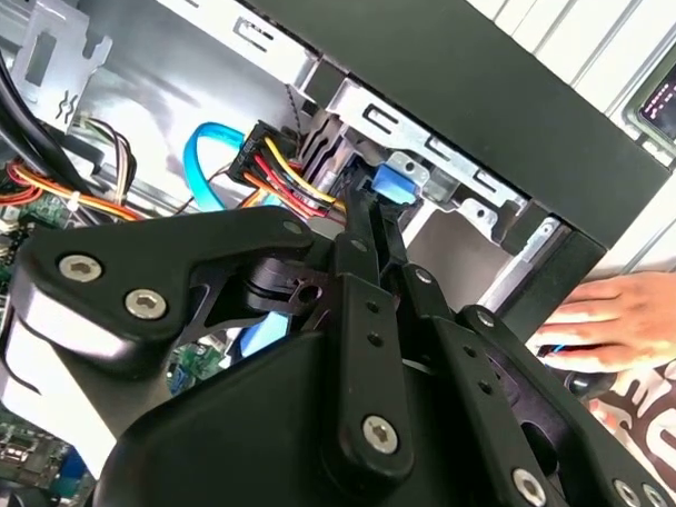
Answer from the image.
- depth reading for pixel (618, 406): 54 cm
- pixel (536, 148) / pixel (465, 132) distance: 3 cm
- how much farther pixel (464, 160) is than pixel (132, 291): 8 cm
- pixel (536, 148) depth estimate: 15 cm
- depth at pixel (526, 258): 18 cm
